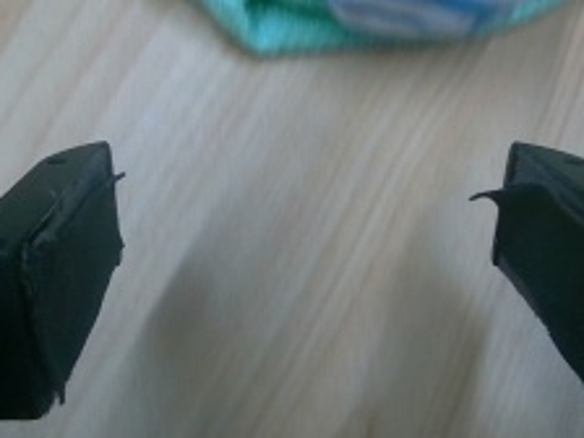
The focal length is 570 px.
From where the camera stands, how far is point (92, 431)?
108mm

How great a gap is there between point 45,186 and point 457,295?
8.1 centimetres

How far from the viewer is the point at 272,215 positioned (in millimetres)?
123

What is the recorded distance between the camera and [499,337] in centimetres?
11.4

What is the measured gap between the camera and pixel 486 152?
128 mm

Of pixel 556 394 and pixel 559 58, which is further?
pixel 559 58

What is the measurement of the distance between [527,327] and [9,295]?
9.4cm

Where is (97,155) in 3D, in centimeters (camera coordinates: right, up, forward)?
(-3.2, 1.1, 9.3)

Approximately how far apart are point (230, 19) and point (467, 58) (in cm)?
5.8

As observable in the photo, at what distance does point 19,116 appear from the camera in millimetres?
131

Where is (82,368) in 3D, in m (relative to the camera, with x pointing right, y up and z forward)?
(-0.042, -0.030, 0.111)

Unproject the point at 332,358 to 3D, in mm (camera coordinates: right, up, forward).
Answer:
(8, -27, 113)

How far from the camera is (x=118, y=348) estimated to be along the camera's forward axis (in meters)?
0.113

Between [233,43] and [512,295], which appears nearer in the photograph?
[512,295]

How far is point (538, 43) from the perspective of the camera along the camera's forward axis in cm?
13.8

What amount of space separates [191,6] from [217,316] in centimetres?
8.0

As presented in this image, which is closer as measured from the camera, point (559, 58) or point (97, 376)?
point (97, 376)

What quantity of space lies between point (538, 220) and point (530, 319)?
34 millimetres

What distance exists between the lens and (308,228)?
122mm

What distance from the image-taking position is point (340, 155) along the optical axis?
0.127m
